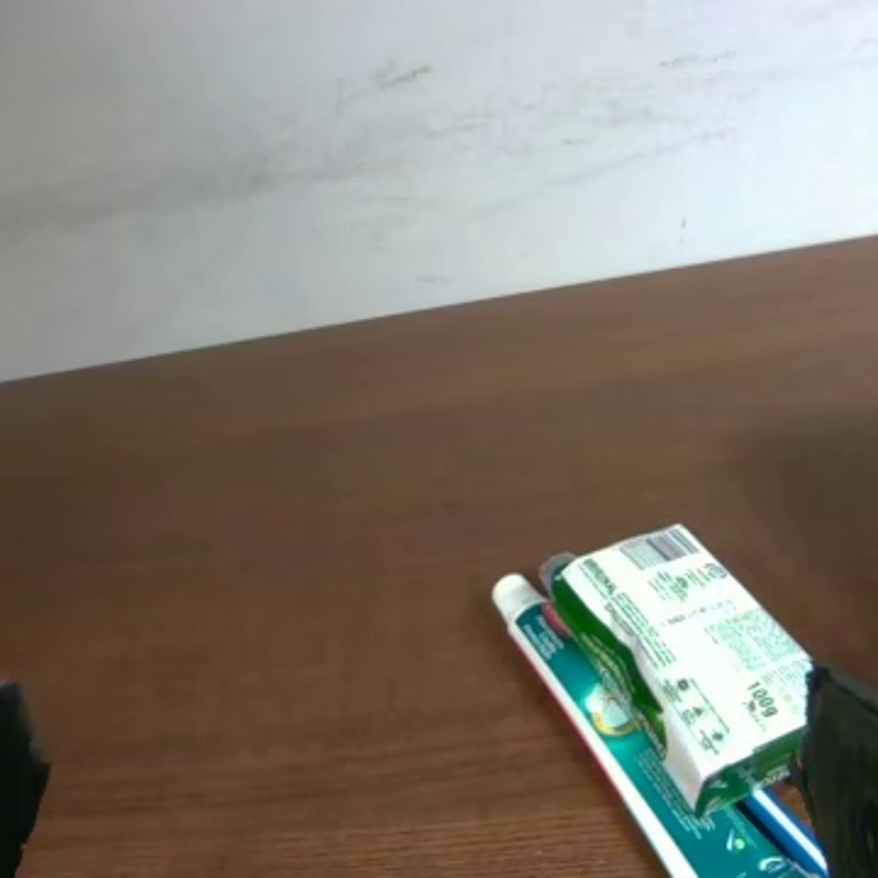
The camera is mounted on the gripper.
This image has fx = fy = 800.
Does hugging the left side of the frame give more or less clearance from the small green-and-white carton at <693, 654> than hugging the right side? more
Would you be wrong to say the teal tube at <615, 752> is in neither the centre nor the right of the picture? yes
